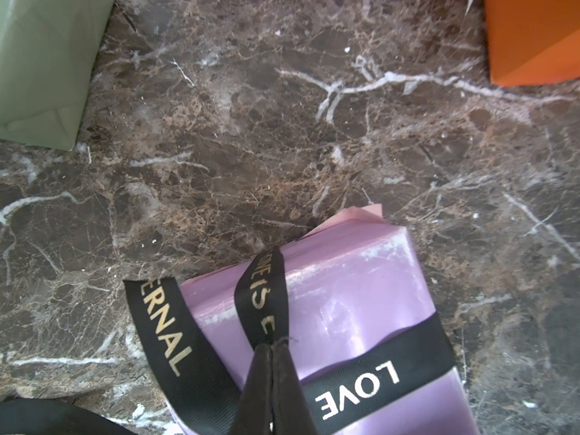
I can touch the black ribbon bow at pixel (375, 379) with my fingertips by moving five centimetres right, two centimetres down and one centimetre forward.
